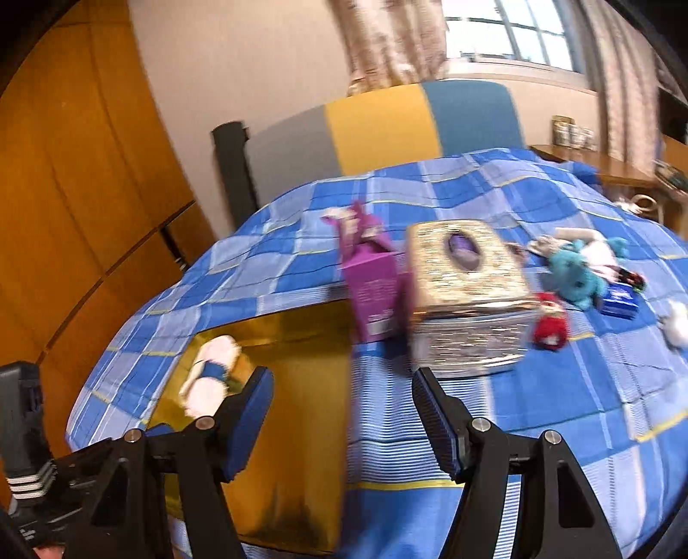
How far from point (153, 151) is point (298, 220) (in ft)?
3.405

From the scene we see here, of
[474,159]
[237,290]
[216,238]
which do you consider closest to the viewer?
[237,290]

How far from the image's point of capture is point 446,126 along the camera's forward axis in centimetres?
75.1

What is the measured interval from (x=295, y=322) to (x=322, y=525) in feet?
0.832

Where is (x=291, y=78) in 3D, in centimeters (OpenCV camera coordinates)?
(-22.9, -101.1, 86.8)

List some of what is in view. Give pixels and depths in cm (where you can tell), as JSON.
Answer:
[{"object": "little dark blue box", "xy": [619, 301]}, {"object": "teal plush toy", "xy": [574, 275]}, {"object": "glittery gold tissue box", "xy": [465, 296], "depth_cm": 19.8}]

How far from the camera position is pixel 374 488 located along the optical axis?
0.189m

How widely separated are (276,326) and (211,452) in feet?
0.991

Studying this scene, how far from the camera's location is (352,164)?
2.883ft

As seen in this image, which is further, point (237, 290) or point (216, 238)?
point (216, 238)

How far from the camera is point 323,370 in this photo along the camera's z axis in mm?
317

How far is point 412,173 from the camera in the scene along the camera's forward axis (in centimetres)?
75.9

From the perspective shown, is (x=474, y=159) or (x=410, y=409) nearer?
(x=410, y=409)

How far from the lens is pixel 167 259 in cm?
105.4

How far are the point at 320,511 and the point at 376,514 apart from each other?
0.174 feet

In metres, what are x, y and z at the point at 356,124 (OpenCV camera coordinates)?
(0.054, -0.643, 0.811)

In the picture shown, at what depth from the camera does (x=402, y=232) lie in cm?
55.4

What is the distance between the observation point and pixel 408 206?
24.14 inches
